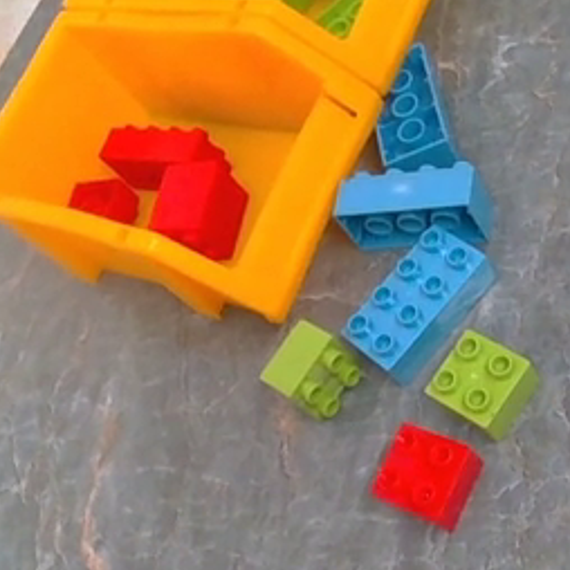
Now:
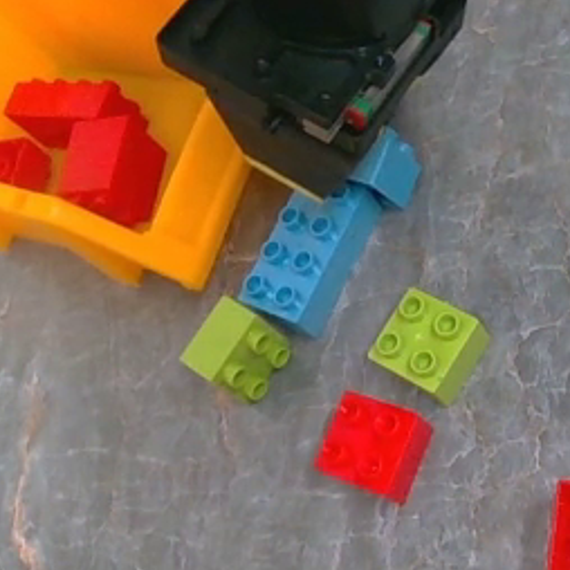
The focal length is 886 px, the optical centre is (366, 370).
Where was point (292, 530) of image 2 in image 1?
[346, 552]
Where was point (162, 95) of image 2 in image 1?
[248, 143]
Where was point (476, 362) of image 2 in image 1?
[526, 401]
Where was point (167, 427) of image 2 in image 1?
[231, 450]
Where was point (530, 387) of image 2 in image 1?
out of view
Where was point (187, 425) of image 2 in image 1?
[251, 449]
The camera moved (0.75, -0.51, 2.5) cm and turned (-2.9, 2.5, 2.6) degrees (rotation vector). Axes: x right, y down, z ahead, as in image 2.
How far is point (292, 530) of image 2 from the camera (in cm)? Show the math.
Match in image 1: (346, 552)
Lens distortion: small
Without the rotation = (346, 552) rotated by (2.9, -2.5, -2.6) degrees = (315, 508)
Parallax in x = 315 − 292 = 23 px
Pixels from centre = 315 − 366 = -51 px
Depth = (focal length × move right − pixels from centre × move ahead) / parallax = (886 × 0.75 − (-51) × 2.5) / 23 = (664.5 − (-127.5)) / 23 = 792 / 23 = 34.4 cm
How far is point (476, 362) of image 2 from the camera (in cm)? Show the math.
Match in image 1: (526, 401)
Lens distortion: small
Without the rotation = (526, 401) rotated by (2.9, -2.5, -2.6) degrees = (487, 350)
Parallax in y = 350 − 362 = -12 px
Pixels from centre = 350 − 370 = -20 px
Depth = (focal length × move down − pixels from centre × move ahead) / parallax = (886 × (-0.51) − (-20) × 2.5) / (-12) = (-451.86 − (-50)) / (-12) = -401.86 / (-12) = 33.5 cm
